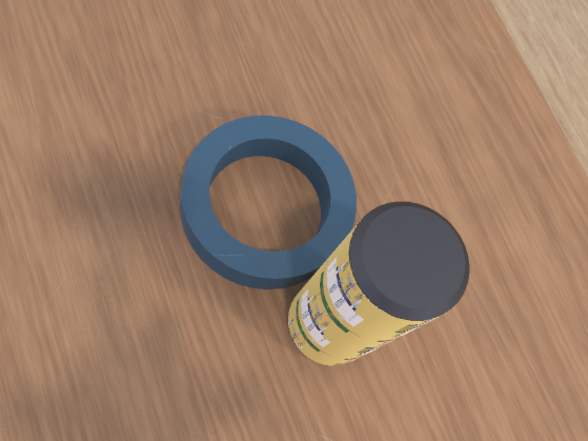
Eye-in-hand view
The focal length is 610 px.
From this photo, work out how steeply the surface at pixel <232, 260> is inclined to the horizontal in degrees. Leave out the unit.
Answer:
1
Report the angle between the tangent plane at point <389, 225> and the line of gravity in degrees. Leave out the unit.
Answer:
90
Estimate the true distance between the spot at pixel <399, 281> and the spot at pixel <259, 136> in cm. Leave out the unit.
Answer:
17
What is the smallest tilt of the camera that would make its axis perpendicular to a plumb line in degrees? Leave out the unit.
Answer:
65
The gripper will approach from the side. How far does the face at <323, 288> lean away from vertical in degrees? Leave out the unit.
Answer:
0
